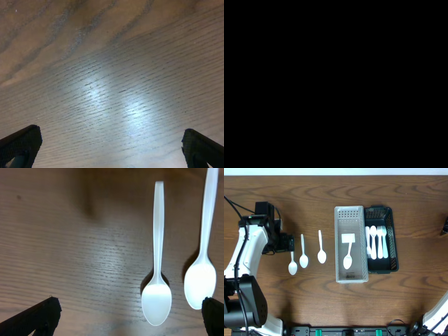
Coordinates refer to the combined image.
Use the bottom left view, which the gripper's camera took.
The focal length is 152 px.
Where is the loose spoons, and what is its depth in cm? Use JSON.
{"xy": [157, 301], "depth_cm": 18.4}
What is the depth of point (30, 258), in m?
0.179
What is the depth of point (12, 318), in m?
0.067
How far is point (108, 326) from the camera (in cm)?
21.5
